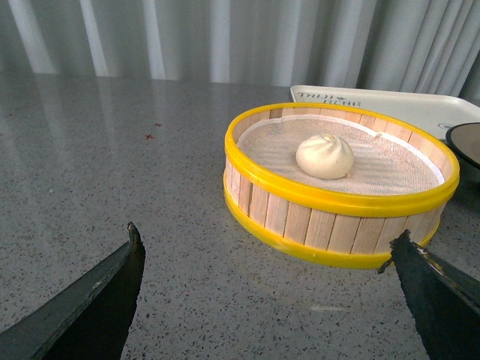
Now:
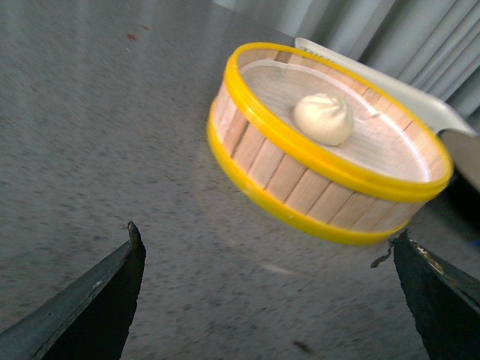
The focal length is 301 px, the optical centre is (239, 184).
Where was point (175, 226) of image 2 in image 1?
[211, 290]
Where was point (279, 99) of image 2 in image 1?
[282, 150]
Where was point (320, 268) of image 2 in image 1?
[354, 297]
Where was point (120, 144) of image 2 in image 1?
[154, 230]
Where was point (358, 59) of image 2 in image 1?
[356, 86]
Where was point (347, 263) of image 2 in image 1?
[381, 286]
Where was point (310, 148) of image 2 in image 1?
[308, 190]
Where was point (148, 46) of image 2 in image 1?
[164, 139]
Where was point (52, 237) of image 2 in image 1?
hidden
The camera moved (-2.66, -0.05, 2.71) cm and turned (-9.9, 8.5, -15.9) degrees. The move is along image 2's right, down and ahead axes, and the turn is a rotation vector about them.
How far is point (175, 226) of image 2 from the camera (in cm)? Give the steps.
In image 1: (211, 290)
Lens distortion: small
Without the rotation = (211, 290) rotated by (9.9, -8.5, 15.9) degrees = (147, 220)
Disparity in x = 147 - 175 = -28 px
Pixels from centre = 147 - 239 = -92 px
Depth = (focal length × move right - pixels from centre × move ahead) / disparity = (301 × (-2.66) - (-92) × 2.71) / (-28) = (-800.66 - (-249.32)) / (-28) = -551.34 / (-28) = 19.7 cm
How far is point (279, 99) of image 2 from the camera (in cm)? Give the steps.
In image 1: (282, 150)
Lens distortion: small
Without the rotation = (282, 150) rotated by (9.9, -8.5, 15.9) degrees = (253, 104)
Disparity in x = 253 - 279 = -26 px
Pixels from centre = 253 - 239 = 14 px
Depth = (focal length × move right - pixels from centre × move ahead) / disparity = (301 × (-2.66) - 14 × 2.71) / (-26) = (-800.66 - 37.94) / (-26) = -838.6 / (-26) = 32.3 cm
